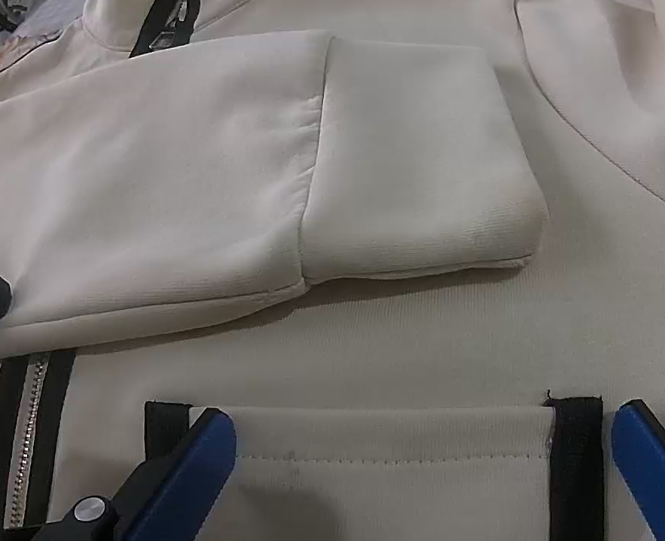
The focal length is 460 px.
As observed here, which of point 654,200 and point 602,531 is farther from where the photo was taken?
point 654,200

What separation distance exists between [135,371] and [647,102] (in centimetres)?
18.9

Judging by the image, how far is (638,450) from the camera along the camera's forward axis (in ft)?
0.261

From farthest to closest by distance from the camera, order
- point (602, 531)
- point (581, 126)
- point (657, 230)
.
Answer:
point (581, 126)
point (657, 230)
point (602, 531)

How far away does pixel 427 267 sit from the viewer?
0.115 metres

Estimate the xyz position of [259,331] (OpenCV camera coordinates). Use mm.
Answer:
(-20, 17, 127)

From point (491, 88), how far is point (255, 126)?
83 millimetres

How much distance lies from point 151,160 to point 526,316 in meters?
0.139

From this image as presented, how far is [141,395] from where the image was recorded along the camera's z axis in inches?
4.95

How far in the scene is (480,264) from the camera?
11.5 cm

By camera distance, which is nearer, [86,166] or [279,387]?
[279,387]

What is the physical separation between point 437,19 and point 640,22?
0.097 meters

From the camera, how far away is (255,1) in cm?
22.3

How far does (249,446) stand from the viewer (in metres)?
0.113

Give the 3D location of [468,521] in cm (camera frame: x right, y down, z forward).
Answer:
(3.0, 5.9, 9.4)

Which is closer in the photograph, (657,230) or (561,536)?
(561,536)

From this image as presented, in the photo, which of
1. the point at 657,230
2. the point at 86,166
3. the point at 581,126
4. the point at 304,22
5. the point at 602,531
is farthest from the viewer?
the point at 304,22

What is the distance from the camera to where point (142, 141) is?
173 mm

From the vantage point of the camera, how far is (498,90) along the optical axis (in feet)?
0.476

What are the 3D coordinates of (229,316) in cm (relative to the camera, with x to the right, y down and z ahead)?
(-2.9, 1.2, 12.6)

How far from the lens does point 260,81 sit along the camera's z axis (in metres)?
0.173

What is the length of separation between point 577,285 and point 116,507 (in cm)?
12.2

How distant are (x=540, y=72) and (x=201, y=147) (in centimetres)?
12.9
